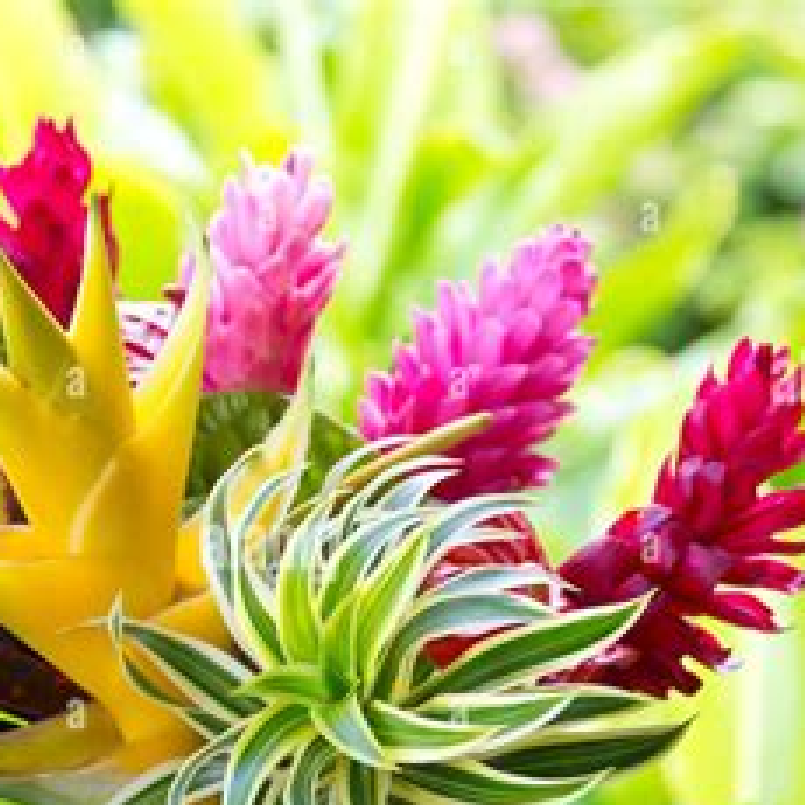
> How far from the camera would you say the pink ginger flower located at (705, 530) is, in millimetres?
1419 millimetres
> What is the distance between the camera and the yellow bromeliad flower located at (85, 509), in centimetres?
142.7 centimetres
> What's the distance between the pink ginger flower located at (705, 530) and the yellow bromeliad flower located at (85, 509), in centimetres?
24.8 centimetres
